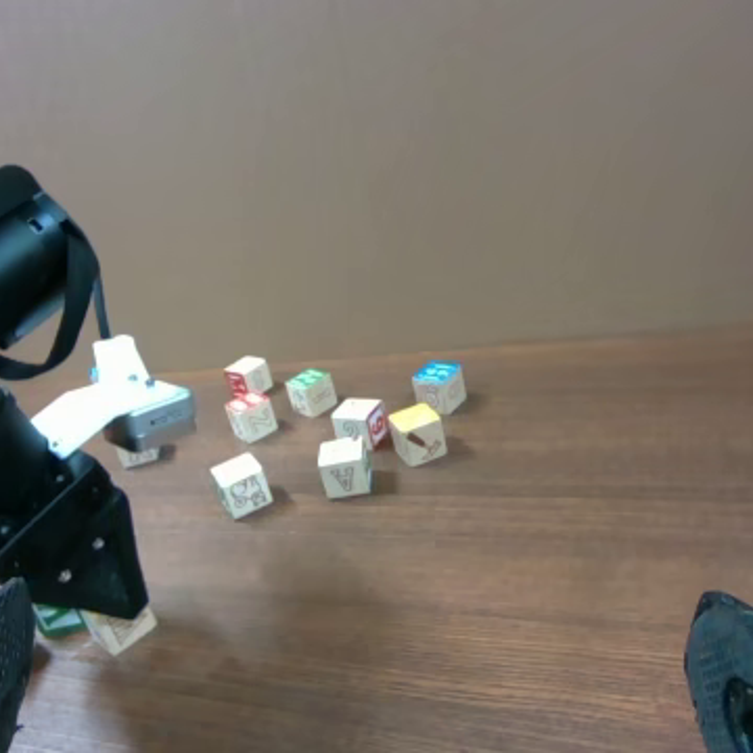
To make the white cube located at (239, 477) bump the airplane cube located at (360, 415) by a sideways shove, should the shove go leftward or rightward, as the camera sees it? Rightward
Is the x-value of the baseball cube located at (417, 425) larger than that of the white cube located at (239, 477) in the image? Yes
